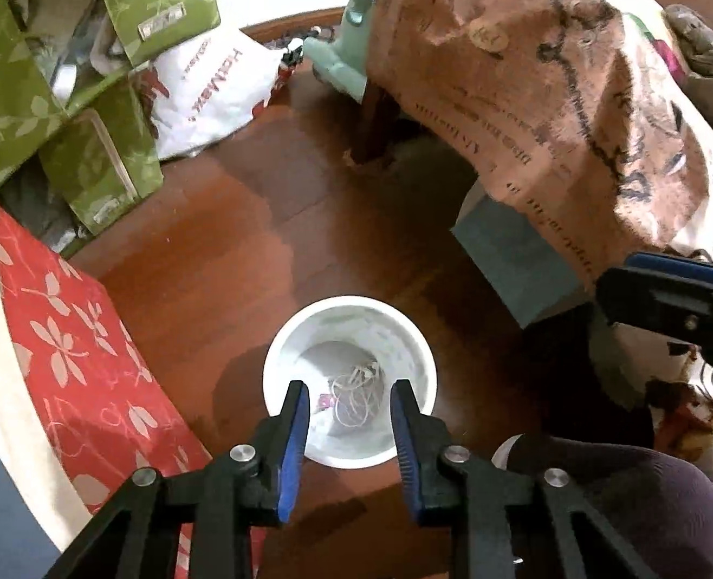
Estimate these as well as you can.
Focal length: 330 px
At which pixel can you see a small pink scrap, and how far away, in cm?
x=325, y=403, 49.4 centimeters
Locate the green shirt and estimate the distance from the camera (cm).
Not in view
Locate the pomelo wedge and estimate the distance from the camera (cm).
Not visible
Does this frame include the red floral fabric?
Yes
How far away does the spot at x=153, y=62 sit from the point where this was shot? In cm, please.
46.3 centimeters
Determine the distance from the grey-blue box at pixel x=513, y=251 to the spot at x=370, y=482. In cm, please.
45.7 centimeters
